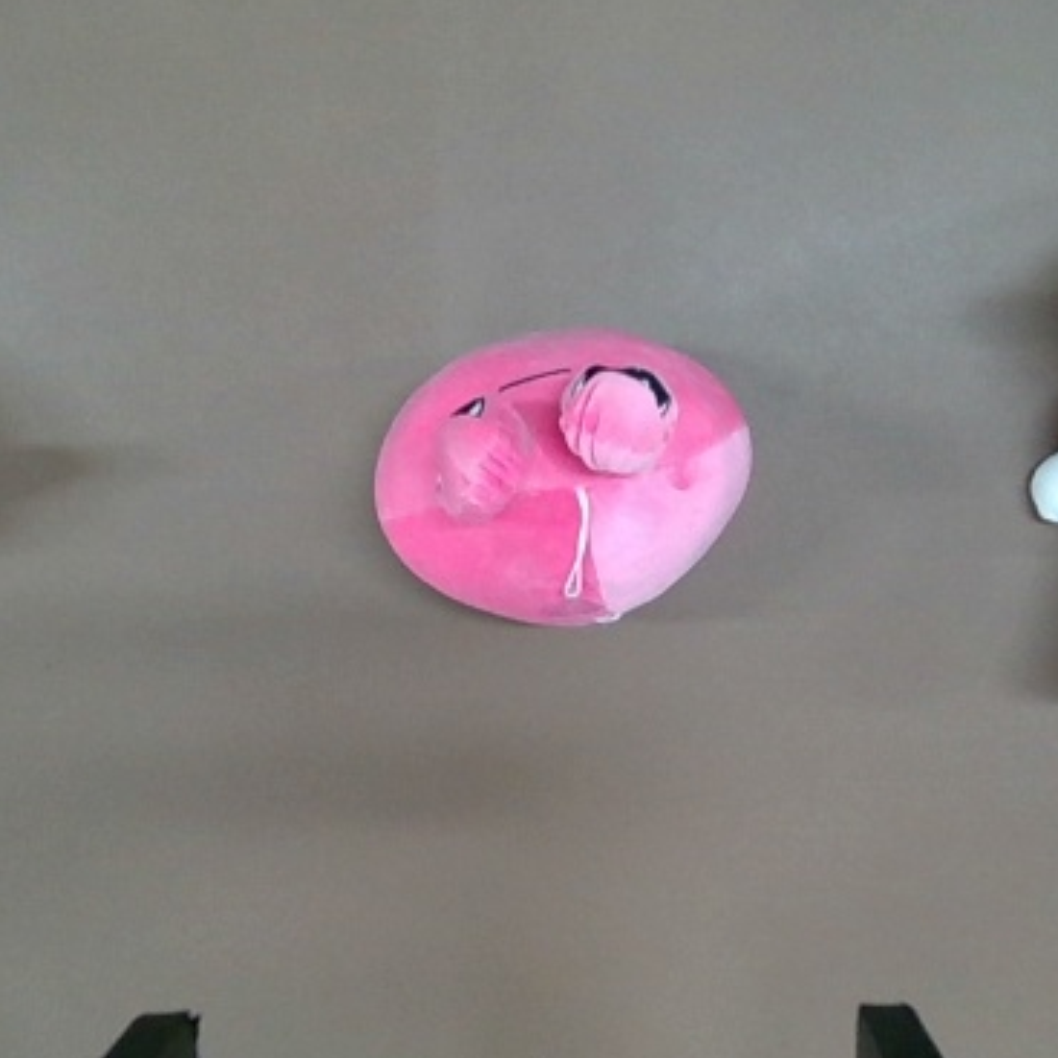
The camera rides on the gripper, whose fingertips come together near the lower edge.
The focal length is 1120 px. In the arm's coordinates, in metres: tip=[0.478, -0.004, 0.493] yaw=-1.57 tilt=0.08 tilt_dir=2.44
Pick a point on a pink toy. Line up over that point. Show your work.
Pink toy: pixel (560, 471)
Going straight down, the gripper lands at: (612, 604)
Offset right in the image ≈ -0.021 m
Offset up in the image ≈ 0.067 m
Image right, in the arm's axes = (cos(yaw), sin(yaw)) = (cos(-1.57), sin(-1.57)) = (0.001, -1.000)
Image up, in the arm's axes = (-sin(yaw), cos(yaw)) = (1.000, 0.001)
Move = offset right * image right + offset up * image up = -0.021 * (0.001, -1.000) + 0.067 * (1.000, 0.001) = (0.067, 0.021) m
Target = tip + move = (0.478, -0.004) + (0.067, 0.021) = (0.545, 0.017) m
Length of the move = sqrt(0.067^2 + 0.021^2) = 0.070 m
Lined up to begin with (within 0.02 m)? 0.070 >= 0.02, so no
